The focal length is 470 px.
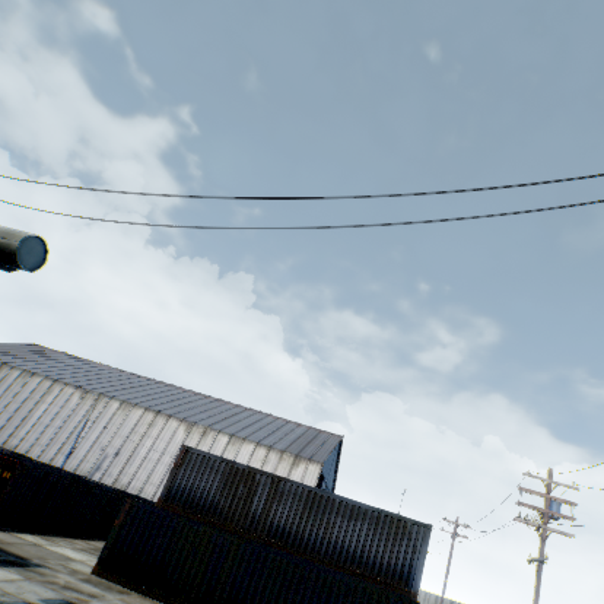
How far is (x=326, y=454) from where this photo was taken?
48.6 m

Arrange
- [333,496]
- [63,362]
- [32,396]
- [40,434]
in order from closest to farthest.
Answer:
[333,496] < [40,434] < [32,396] < [63,362]

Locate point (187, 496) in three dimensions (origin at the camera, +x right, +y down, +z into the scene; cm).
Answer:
(-529, 919, 2113)

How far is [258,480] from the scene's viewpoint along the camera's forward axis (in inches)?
833

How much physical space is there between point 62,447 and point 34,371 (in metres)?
11.7

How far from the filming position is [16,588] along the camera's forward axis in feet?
41.2

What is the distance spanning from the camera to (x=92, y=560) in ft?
66.9

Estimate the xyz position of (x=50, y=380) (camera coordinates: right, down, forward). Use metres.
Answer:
(-28.38, 9.29, 53.53)

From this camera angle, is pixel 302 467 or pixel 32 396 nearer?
pixel 302 467

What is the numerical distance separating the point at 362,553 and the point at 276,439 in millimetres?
31480

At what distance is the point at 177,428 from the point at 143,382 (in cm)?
1507

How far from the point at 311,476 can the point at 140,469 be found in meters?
17.0

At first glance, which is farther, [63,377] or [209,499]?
[63,377]

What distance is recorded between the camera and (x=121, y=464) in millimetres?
46139

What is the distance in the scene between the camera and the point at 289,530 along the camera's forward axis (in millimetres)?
19881

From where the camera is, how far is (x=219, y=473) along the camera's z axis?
70.6 ft

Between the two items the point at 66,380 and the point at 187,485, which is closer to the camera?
the point at 187,485

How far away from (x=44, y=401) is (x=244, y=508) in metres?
40.2

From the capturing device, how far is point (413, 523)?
19.4 metres

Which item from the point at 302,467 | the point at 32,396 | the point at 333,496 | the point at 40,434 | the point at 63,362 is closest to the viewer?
the point at 333,496

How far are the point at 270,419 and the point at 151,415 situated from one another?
48.8 feet

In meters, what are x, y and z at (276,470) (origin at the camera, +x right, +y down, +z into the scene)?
(-2.48, 17.06, 45.11)

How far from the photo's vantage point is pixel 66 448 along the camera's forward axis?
1873 inches
